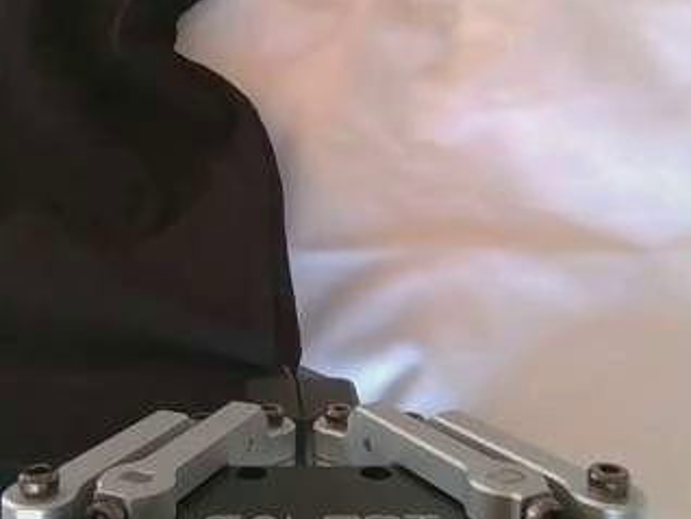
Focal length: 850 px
From the camera's point of view, is the spot at pixel column 264, row 322 or the spot at pixel column 337, row 64 farther away? Answer in a sentence.
Answer: That's the spot at pixel column 337, row 64.
Please identify which of the spot at pixel column 272, row 224 and the spot at pixel column 122, row 90 is nearest the camera. Answer in a sentence.
Answer: It's the spot at pixel column 272, row 224.
How far apart are the spot at pixel column 122, row 90 and the white sheet @ column 655, row 61 in real space, point to point, in inches? Roughly is fine. Tell me briefly.
Answer: About 9 inches apart.
Which is farther out, the spot at pixel column 211, row 339 or the spot at pixel column 574, row 1? Answer in a sentence.
Answer: I'd go with the spot at pixel column 574, row 1.
